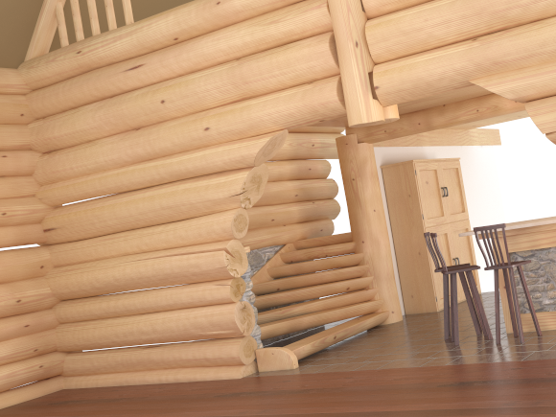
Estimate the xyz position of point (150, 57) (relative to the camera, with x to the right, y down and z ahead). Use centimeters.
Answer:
(-155, -186, 1065)

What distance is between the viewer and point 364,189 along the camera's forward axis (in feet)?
41.8

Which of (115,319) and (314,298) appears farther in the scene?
(314,298)

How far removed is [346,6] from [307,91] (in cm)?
102

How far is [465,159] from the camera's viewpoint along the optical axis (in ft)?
53.6

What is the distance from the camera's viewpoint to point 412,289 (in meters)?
13.3

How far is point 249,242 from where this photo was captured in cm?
1249

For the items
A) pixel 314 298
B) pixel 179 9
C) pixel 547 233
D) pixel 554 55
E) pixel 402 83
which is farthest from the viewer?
pixel 314 298

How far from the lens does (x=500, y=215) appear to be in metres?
17.4

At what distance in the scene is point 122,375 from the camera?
36.7ft

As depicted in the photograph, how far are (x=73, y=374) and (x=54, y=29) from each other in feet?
15.4

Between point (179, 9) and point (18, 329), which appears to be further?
point (18, 329)

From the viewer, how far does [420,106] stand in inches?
464

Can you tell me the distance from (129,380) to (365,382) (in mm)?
3836

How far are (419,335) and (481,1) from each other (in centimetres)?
468

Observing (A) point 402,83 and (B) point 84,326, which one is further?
(B) point 84,326

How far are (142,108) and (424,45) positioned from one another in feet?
12.6

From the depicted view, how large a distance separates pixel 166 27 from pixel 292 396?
4.75 meters

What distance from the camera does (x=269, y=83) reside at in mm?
9609

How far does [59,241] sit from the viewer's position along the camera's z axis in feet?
39.3

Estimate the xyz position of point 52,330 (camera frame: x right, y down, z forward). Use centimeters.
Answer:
(-304, 165, 1187)

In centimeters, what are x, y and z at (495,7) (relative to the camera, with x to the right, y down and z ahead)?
(206, -192, 796)

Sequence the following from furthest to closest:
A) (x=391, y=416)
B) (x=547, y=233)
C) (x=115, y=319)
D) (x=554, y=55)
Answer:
(x=115, y=319)
(x=547, y=233)
(x=554, y=55)
(x=391, y=416)
